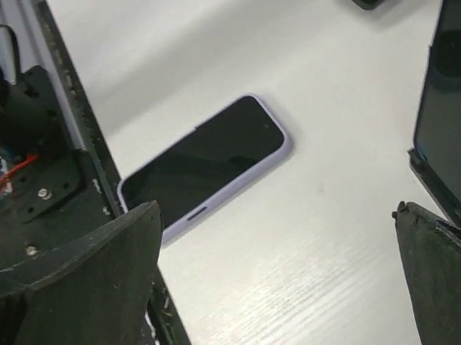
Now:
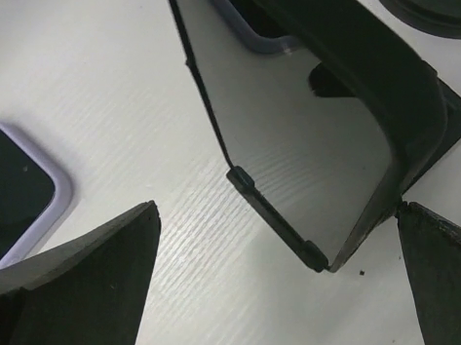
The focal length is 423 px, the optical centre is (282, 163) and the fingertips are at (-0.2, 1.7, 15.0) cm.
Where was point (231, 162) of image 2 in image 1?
[417, 143]
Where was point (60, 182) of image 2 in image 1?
[288, 138]
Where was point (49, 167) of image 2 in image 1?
[283, 127]
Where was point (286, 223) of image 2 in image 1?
[447, 190]
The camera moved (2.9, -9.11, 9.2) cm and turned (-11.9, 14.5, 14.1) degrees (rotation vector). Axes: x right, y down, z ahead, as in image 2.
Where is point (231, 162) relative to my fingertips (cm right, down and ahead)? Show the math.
Match in image 1: (417, 143)
Lens distortion: small
With the camera's turn undone = (417, 143) rotated by (11.9, -14.5, -14.1) degrees = (290, 37)
Parallax in y = 37 - 162 = -125 px
Pixels from centre = 37 - 163 = -126 px
Depth = (focal length × move down - pixels from centre × move ahead) / parallax = (423 × (-9.11) - (-126) × 9.2) / (-125) = (-3853.53 - (-1159.2)) / (-125) = -2694.33 / (-125) = 21.6 cm
Right of the camera = (x - centre x) × depth / focal length = (231 - 282) × 21.6 / 423 = -2.6 cm
Down from the camera = (y - centre y) × depth / focal length = (162 - 163) × 21.6 / 423 = -0.1 cm
From the fingertips = (right, down, depth) - fingertips = (-2.6, -0.1, 21.6) - (-0.2, 1.7, 15.0) = (-2.4, -1.8, 6.6) cm
Is that point where the fingertips would close? no
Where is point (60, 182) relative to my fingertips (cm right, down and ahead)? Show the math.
Match in image 1: (288, 138)
Lens distortion: small
With the camera's turn undone = (288, 138) rotated by (11.9, -14.5, -14.1) degrees = (160, 59)
Parallax in y = 59 - 182 = -123 px
Pixels from centre = 59 - 163 = -104 px
Depth = (focal length × move down - pixels from centre × move ahead) / parallax = (423 × (-9.11) - (-104) × 9.2) / (-123) = (-3853.53 - (-956.8)) / (-123) = -2896.73 / (-123) = 23.6 cm
Right of the camera = (x - centre x) × depth / focal length = (60 - 282) × 23.6 / 423 = -12.4 cm
Down from the camera = (y - centre y) × depth / focal length = (182 - 163) × 23.6 / 423 = 1.1 cm
From the fingertips = (right, down, depth) - fingertips = (-12.4, 1.1, 23.6) - (-0.2, 1.7, 15.0) = (-12.2, -0.6, 8.6) cm
Is that point where the fingertips would close? no
